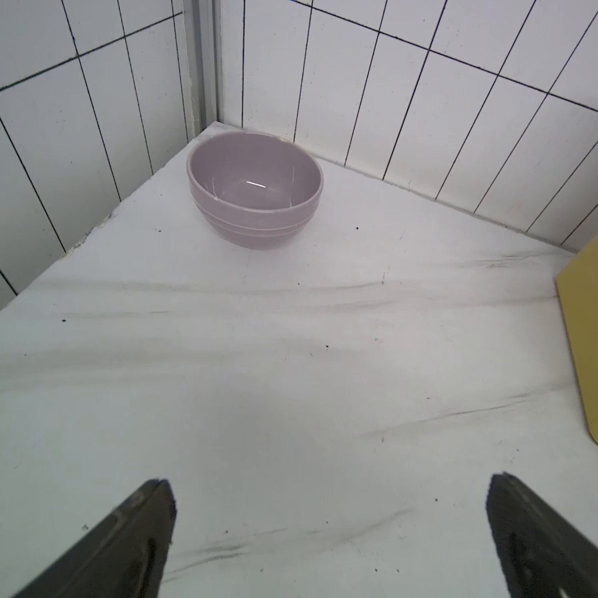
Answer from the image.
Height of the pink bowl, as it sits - 60mm.
